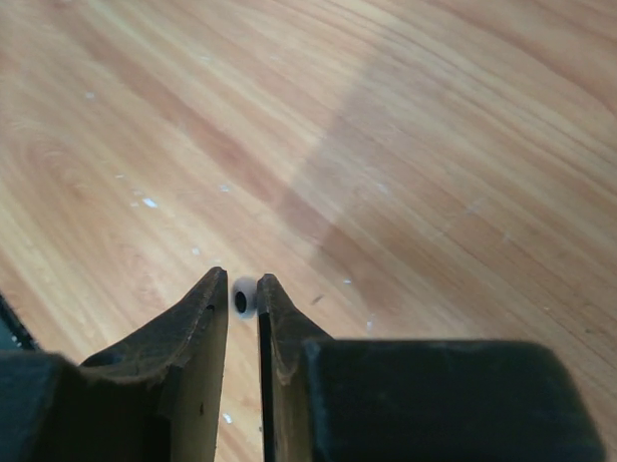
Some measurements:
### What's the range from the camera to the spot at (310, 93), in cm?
16.0

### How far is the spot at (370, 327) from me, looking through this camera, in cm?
17.4

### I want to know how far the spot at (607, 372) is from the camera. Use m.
0.138

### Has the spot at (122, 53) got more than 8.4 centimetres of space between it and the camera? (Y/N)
Y

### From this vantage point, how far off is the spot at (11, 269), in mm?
334

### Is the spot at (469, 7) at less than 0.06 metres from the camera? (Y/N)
N

